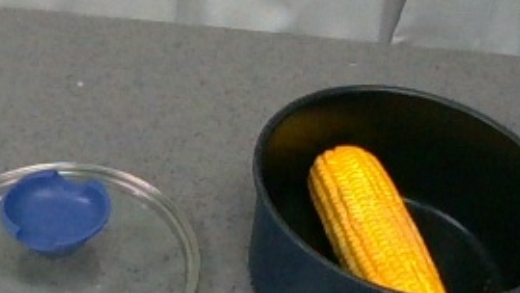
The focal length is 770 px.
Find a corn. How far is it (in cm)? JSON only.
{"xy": [374, 236], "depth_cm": 42.7}
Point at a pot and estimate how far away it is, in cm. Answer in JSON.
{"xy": [486, 203], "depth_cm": 47.6}
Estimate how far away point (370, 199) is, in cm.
45.0
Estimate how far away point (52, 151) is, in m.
0.557
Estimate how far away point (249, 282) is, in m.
0.462
